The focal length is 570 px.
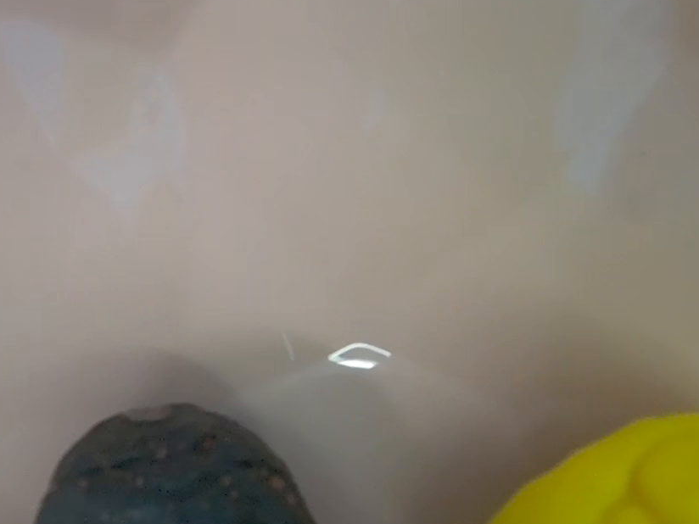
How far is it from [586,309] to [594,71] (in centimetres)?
3.2

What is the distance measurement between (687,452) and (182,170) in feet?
0.231

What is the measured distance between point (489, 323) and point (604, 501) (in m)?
0.030

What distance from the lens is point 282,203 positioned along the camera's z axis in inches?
3.39

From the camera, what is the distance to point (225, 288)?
0.284 ft

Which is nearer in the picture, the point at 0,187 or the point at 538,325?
the point at 0,187

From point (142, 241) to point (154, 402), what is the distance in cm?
2.4

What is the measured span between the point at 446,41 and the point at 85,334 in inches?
2.51

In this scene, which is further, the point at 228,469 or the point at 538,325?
the point at 538,325

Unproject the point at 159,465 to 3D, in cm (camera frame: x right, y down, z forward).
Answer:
(-2.6, 2.6, 7.2)

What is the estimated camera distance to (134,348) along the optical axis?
84 mm

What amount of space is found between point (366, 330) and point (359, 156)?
0.025 m

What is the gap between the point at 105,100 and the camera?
7.8cm

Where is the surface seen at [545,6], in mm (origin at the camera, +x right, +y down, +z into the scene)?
(23, -29, 84)

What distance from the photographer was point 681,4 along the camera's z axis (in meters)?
0.084

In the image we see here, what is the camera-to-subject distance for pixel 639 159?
0.092 metres

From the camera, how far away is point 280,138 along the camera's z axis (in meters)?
0.084

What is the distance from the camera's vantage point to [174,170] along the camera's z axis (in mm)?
82

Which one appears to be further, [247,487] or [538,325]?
[538,325]

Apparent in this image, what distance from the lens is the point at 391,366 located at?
0.308 ft

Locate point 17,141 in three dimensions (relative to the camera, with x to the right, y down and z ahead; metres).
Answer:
(-0.047, -0.017, 0.075)
